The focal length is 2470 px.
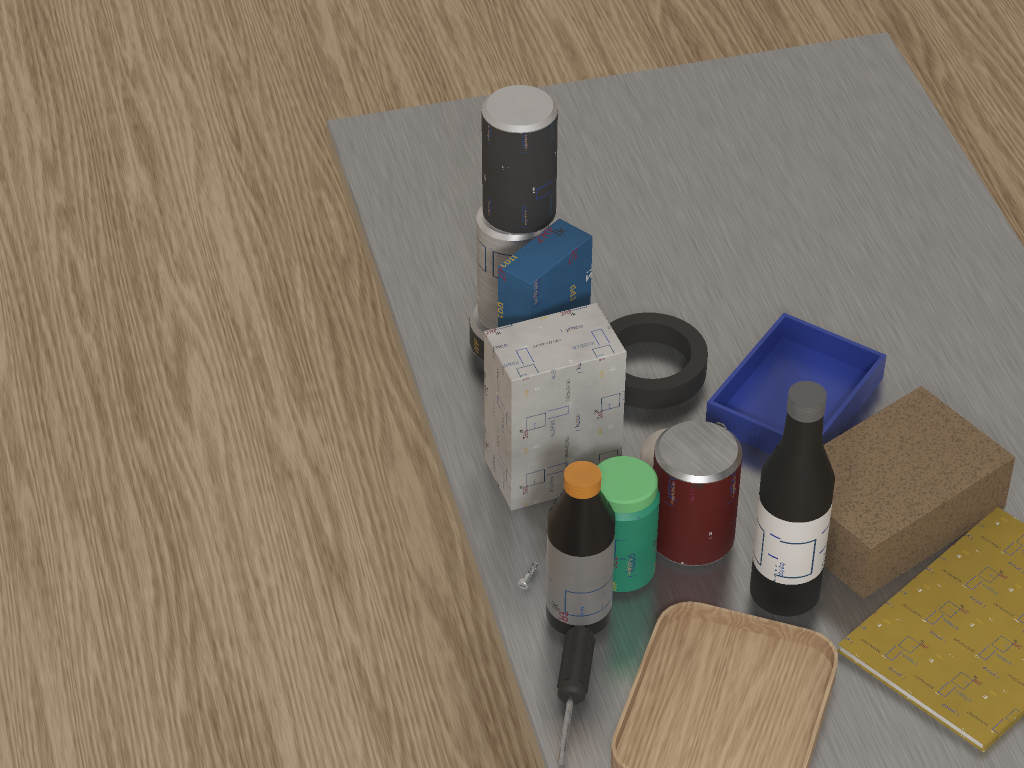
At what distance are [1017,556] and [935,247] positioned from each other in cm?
42.0

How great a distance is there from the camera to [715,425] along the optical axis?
209.3 centimetres

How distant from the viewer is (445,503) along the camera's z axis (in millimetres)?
3120

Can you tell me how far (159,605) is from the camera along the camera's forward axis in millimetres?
2996

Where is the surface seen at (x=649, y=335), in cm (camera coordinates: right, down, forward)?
(12.9, -4.6, 232.5)

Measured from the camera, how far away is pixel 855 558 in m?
2.079

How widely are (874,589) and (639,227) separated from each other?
0.516m

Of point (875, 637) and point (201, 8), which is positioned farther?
point (201, 8)

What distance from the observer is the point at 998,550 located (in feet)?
6.973

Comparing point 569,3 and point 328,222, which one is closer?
point 328,222

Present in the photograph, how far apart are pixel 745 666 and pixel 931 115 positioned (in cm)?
78.8

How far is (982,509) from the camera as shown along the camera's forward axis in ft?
7.045

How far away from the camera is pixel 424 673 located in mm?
2920

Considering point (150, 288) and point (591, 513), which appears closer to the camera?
point (591, 513)

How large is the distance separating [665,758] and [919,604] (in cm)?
27.1

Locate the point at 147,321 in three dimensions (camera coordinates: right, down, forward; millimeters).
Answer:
(-496, -85, 3368)

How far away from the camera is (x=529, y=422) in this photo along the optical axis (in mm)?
2104
